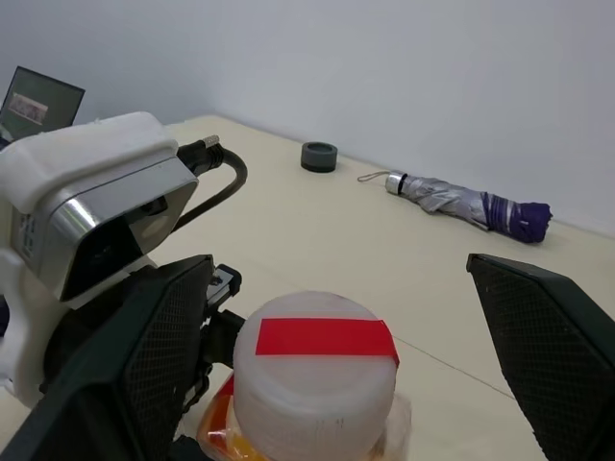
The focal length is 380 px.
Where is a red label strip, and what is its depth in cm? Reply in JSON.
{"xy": [282, 336], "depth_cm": 11.2}
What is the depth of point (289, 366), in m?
0.103
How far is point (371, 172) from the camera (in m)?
0.699
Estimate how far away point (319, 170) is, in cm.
67.7
